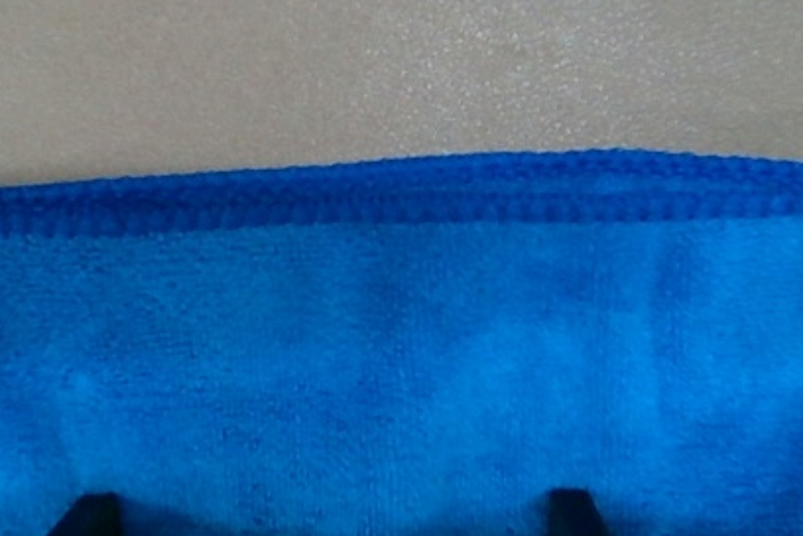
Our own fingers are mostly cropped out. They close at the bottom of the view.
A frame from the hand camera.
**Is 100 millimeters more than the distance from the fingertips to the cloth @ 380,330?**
Yes.

